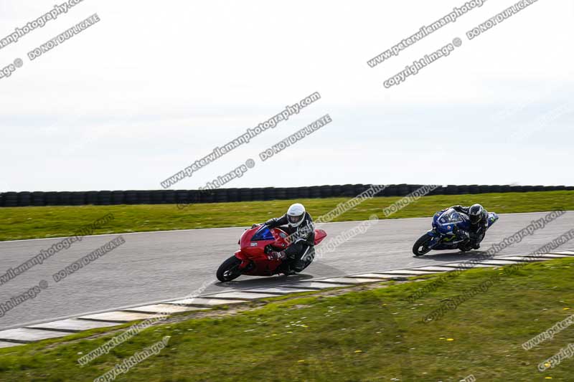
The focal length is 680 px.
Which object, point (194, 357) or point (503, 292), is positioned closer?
point (194, 357)

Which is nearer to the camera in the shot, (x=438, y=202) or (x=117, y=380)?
(x=117, y=380)

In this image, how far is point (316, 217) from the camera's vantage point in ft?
79.0

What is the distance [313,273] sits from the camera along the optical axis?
501 inches

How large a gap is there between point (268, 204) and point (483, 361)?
69.9 ft

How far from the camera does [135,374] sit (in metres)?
6.61

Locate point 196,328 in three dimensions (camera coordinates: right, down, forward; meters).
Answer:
(-1.07, 1.64, 8.16)

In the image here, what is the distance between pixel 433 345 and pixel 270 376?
6.46 feet

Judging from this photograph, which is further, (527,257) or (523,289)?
(527,257)

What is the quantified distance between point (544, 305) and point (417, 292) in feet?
6.01

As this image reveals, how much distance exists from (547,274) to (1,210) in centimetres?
1987

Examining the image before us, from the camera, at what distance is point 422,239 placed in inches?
583

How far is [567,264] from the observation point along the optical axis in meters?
12.5

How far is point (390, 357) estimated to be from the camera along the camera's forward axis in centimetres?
699

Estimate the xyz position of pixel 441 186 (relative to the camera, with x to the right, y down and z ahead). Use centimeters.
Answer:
(783, -22, 3466)

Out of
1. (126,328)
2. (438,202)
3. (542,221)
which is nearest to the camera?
(126,328)

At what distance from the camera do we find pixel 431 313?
884 cm

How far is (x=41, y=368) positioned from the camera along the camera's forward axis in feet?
22.0

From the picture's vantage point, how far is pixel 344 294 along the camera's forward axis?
32.9 ft

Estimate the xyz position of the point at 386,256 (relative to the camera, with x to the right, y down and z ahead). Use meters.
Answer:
(2.13, 1.40, 14.70)

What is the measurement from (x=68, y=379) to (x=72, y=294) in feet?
15.0

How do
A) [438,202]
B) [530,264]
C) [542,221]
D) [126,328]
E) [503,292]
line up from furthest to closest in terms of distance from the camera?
1. [438,202]
2. [542,221]
3. [530,264]
4. [503,292]
5. [126,328]

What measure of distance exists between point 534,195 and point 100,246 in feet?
70.6
